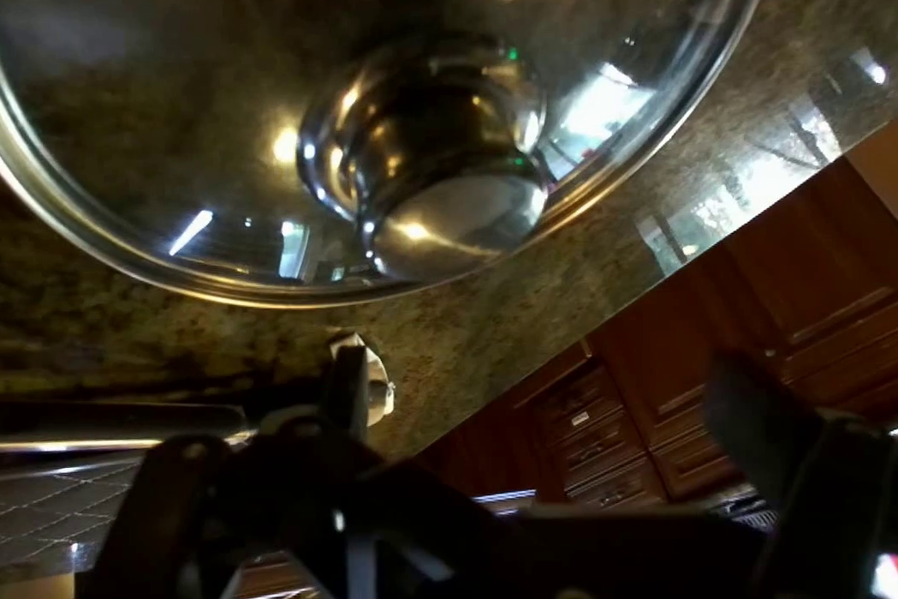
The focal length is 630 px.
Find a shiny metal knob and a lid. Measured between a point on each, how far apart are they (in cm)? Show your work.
Shiny metal knob: at (419, 137), depth ≈ 13.3 cm
Lid: at (373, 158), depth ≈ 13.6 cm
Difference across the image ≈ 1.1 cm
Depth difference = 13.6 − 13.3 = 0.3 cm
Total distance = √(difference across the image² + depth difference²) = √(1.1² + 0.3²) = 1.1 cm
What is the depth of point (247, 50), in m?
0.153
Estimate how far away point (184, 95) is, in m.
0.159
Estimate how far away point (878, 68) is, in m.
0.230
